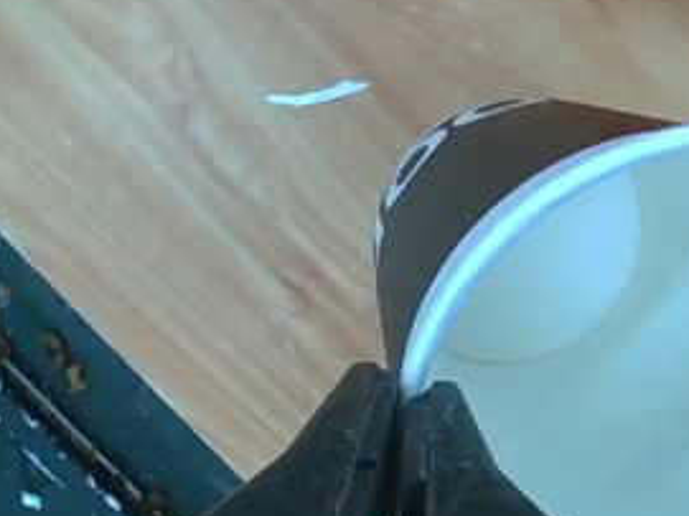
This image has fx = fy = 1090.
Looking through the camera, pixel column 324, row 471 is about 0.105 metres away.
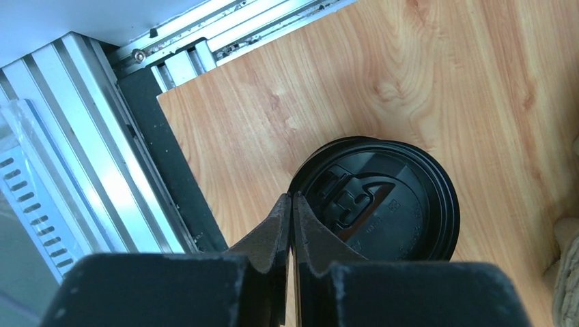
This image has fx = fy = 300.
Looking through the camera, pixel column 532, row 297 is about 0.239 metres away.
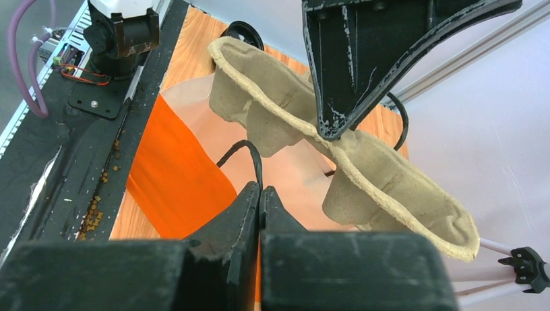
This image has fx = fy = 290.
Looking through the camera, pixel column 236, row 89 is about 0.185 metres away.
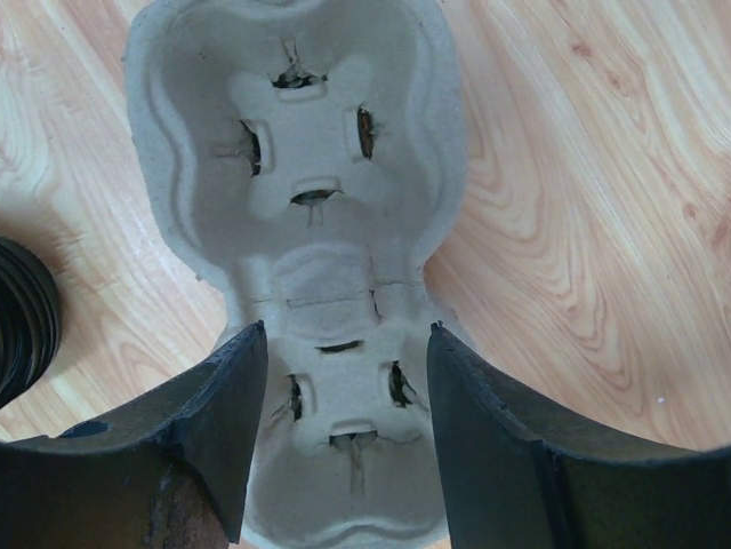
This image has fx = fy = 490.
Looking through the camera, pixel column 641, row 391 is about 0.270 metres away.
